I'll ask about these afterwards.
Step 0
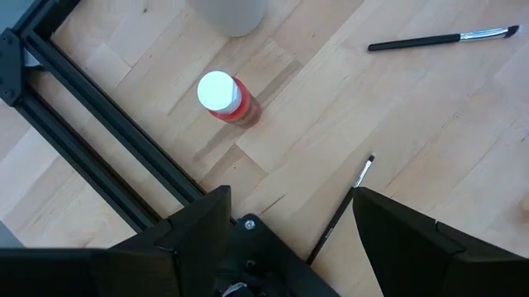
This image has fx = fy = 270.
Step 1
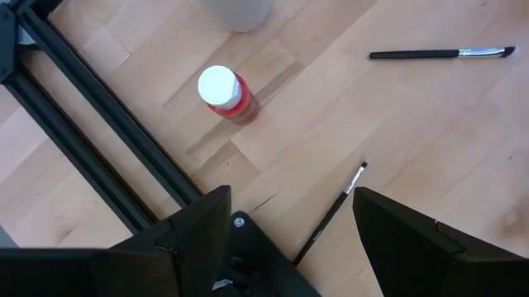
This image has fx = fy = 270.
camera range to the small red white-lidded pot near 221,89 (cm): 17.9
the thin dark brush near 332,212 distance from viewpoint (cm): 26.8
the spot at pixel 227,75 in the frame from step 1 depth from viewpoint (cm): 17.9
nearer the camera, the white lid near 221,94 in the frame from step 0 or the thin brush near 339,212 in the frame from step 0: white lid
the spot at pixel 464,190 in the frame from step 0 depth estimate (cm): 25.6
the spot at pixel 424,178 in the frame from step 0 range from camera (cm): 26.0
